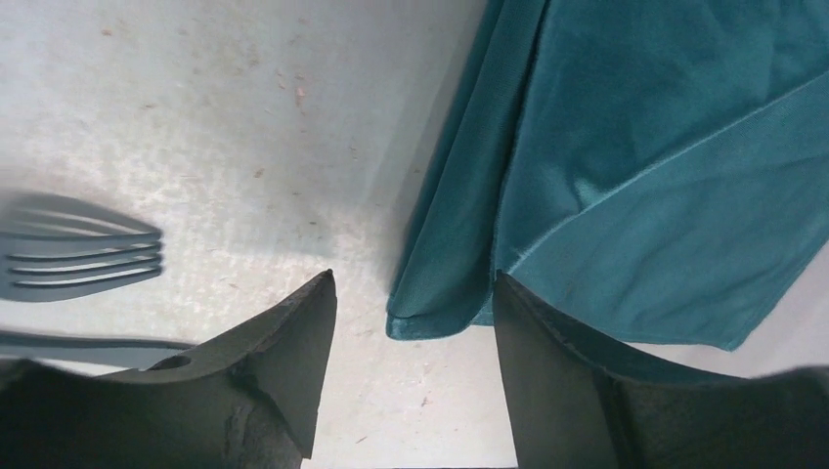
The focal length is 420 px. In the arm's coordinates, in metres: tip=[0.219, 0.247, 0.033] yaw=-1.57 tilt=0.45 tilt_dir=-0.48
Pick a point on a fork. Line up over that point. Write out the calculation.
Fork: pixel (78, 249)
Spot straight below the gripper: (401, 249)
Error right in the picture ~ -0.104 m
Error up in the picture ~ 0.021 m
Picture right, in the arm's axes = (cos(yaw), sin(yaw)) = (cos(-1.57), sin(-1.57)) = (0.001, -1.000)
Picture up, in the arm's axes = (-sin(yaw), cos(yaw)) = (1.000, 0.001)
Move = error right * picture right + error up * picture up = -0.104 * (0.001, -1.000) + 0.021 * (1.000, 0.001) = (0.021, 0.104) m
New position = tip + move = (0.219, 0.247) + (0.021, 0.104) = (0.240, 0.351) m
Distance to move = sqrt(0.021**2 + 0.104**2) = 0.106 m
Lined up before moving (within 0.02 m)? 0.106 >= 0.02, so no
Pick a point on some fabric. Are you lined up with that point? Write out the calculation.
Fabric: pixel (660, 225)
Spot straight below the gripper: (401, 249)
Error right in the picture ~ 0.123 m
Error up in the picture ~ -0.003 m
Picture right, in the arm's axes = (cos(yaw), sin(yaw)) = (cos(-1.57), sin(-1.57)) = (0.001, -1.000)
Picture up, in the arm's axes = (-sin(yaw), cos(yaw)) = (1.000, 0.001)
Move = error right * picture right + error up * picture up = 0.123 * (0.001, -1.000) + (-0.003) * (1.000, 0.001) = (-0.003, -0.123) m
New position = tip + move = (0.219, 0.247) + (-0.003, -0.123) = (0.216, 0.124) m
Distance to move = sqrt((-0.003)**2 + (-0.123)**2) = 0.123 m
Lined up (within 0.02 m)? 0.123 >= 0.02, so no
